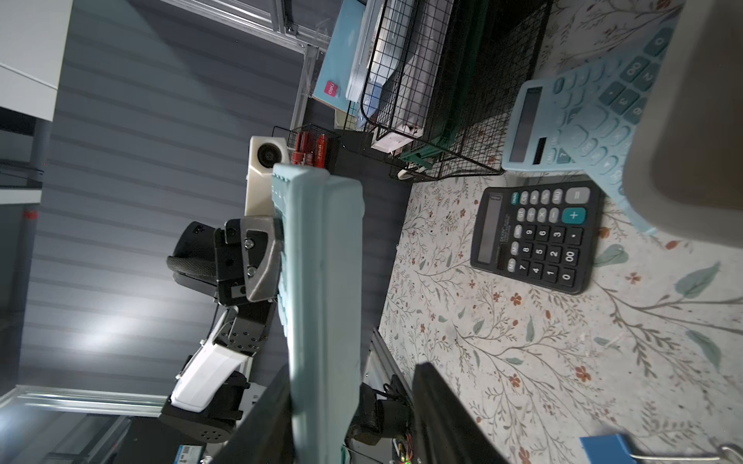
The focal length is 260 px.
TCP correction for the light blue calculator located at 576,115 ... 250 mm right and 62 mm up
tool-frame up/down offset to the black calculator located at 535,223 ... 55 mm down
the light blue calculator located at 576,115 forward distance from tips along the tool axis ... 265 mm
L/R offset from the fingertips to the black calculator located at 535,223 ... 220 mm right
